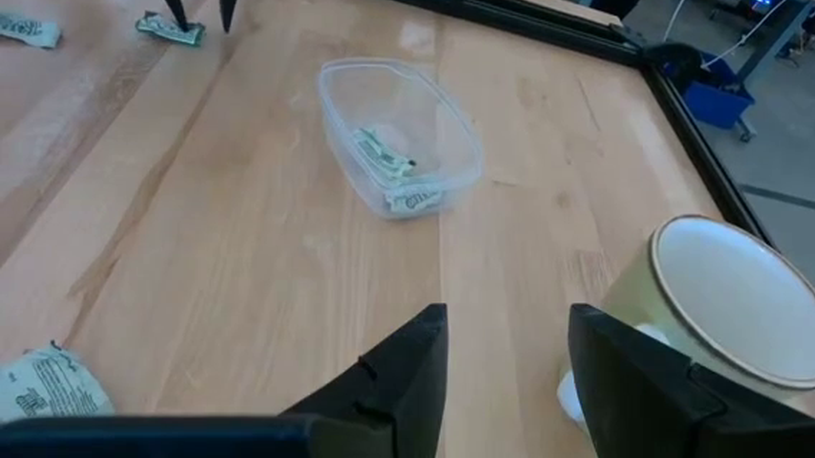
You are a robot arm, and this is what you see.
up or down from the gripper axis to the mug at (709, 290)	down
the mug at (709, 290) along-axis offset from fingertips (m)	0.087
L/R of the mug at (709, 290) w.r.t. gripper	right
